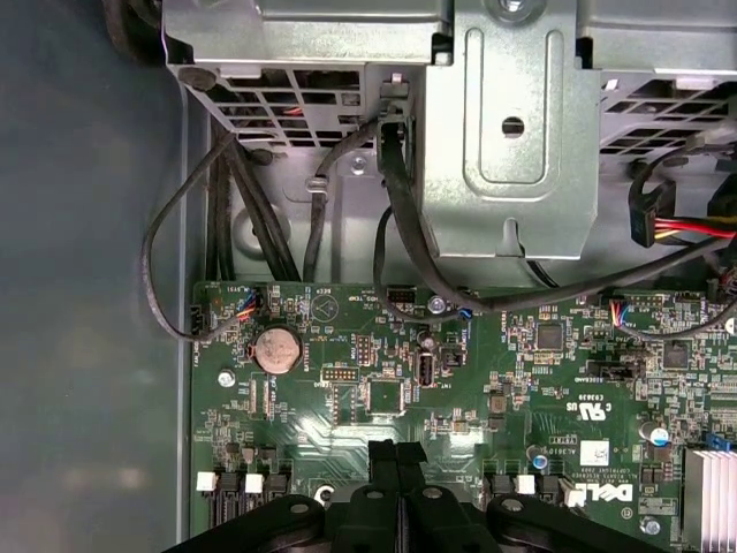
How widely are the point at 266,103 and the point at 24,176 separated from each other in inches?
3.07

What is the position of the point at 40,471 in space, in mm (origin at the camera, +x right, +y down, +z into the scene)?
(-84, 48, 115)

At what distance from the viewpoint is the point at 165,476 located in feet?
0.617

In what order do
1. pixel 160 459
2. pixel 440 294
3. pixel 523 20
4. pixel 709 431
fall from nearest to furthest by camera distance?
pixel 523 20 → pixel 440 294 → pixel 160 459 → pixel 709 431

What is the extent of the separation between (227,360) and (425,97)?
0.472 feet

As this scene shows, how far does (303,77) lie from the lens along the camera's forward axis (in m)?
0.137

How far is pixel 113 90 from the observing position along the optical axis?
14.5 centimetres

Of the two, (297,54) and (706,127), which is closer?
(297,54)

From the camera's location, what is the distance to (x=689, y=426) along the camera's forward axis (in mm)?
206

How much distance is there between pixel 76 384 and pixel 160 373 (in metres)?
0.055

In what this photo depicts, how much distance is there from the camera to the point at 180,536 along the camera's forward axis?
0.661ft

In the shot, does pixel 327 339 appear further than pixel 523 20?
Yes

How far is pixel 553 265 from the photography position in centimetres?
21.8

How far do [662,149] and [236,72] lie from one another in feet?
0.593

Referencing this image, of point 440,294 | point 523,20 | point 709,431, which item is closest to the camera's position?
point 523,20

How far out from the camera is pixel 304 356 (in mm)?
207

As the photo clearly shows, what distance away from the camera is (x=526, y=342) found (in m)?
0.207

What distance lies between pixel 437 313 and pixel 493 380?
40 millimetres

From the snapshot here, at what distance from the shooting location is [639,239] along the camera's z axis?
0.177m

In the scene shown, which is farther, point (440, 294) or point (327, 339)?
point (327, 339)

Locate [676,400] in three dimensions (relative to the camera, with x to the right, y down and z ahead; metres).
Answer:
(0.141, 0.054, 0.206)

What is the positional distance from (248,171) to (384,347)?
102 millimetres

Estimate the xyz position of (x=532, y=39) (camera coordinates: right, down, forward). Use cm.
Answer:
(4.5, -6.6, 12.3)
